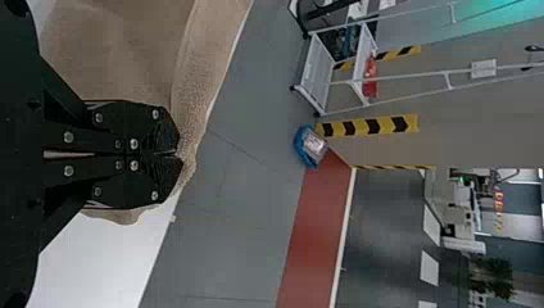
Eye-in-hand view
farther from viewpoint the spot at (510,69) vs the spot at (306,199) - The spot at (306,199)
depth reading for the spot at (521,77) - 1.58 metres
the spot at (313,199) minus the spot at (389,112) depth - 0.32 metres
the spot at (382,268) depth from viewpoint - 3.67 metres
